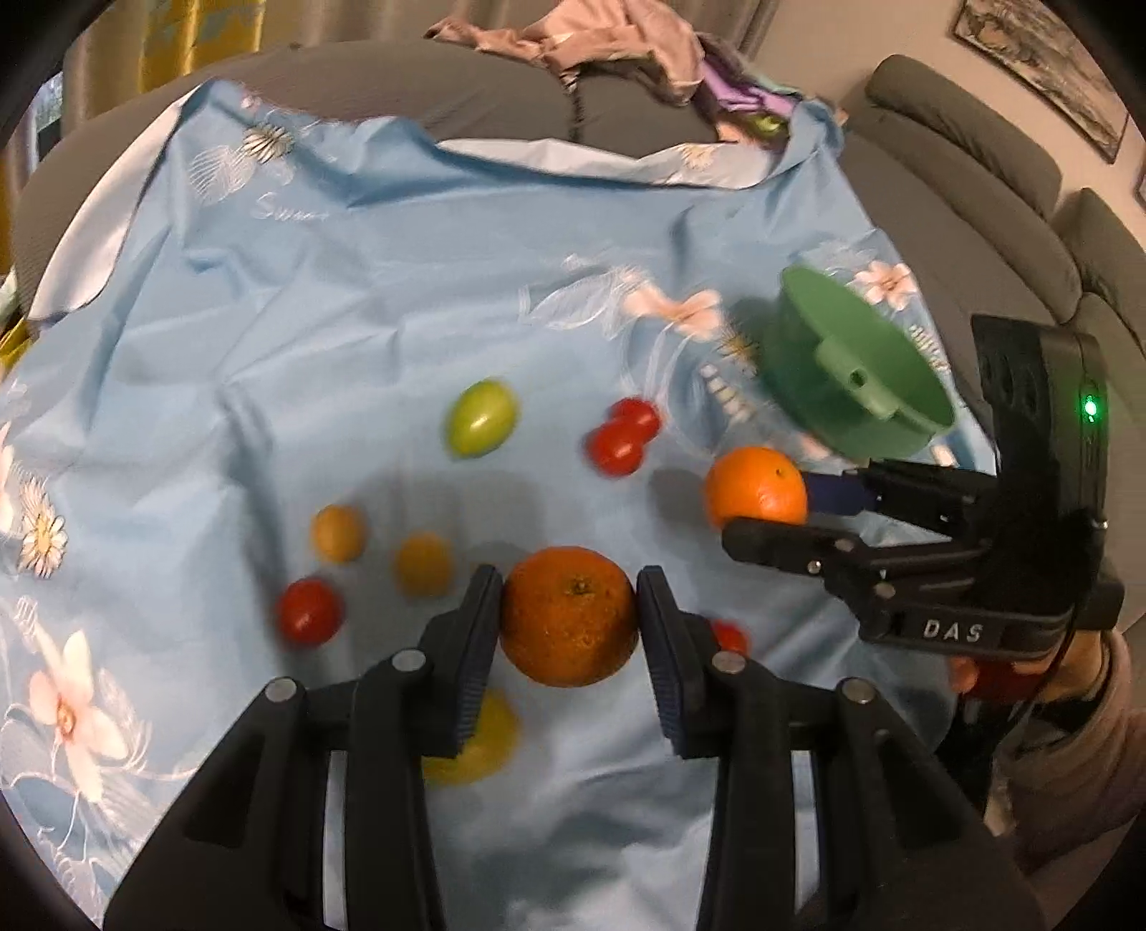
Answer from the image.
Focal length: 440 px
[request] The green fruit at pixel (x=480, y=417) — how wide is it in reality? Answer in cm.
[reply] roughly 4.3 cm
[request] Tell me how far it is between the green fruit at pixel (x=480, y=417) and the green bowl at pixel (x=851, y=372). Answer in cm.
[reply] roughly 23.2 cm
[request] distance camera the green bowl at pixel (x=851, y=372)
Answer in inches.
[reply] roughly 9.5 in
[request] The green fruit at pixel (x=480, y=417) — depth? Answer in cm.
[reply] roughly 21.0 cm
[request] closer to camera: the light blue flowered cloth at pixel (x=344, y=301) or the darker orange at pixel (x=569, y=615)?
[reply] the darker orange
